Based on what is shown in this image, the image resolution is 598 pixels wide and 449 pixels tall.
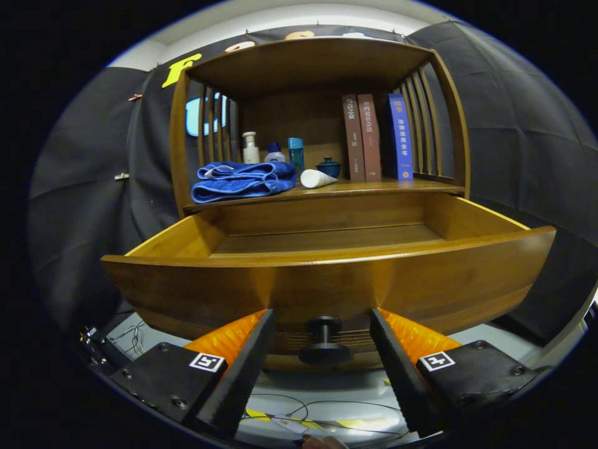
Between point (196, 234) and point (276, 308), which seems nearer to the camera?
point (276, 308)

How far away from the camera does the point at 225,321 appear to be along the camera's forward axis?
15.2cm

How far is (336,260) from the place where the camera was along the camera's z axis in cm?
12.0

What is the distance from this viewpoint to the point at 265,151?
0.645 meters

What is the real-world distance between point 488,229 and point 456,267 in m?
0.168

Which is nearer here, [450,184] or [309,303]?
[309,303]

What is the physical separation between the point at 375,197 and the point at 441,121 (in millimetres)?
763

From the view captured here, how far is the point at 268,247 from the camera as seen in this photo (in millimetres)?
422

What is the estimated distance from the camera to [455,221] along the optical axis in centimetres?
28.2

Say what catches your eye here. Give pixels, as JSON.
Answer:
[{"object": "wooden cabinet", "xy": [319, 68]}]

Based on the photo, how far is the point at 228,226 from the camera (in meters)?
0.495

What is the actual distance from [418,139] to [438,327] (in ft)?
1.647

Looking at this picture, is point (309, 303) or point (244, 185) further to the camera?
point (244, 185)

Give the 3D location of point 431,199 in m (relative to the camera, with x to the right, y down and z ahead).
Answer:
(0.284, -0.065, 0.371)

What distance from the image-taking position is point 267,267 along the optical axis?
0.126m

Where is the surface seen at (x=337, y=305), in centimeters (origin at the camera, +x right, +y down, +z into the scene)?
(2.6, 6.5, 13.1)

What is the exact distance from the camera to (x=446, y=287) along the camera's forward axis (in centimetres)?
11.8

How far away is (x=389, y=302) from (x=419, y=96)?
1.756ft
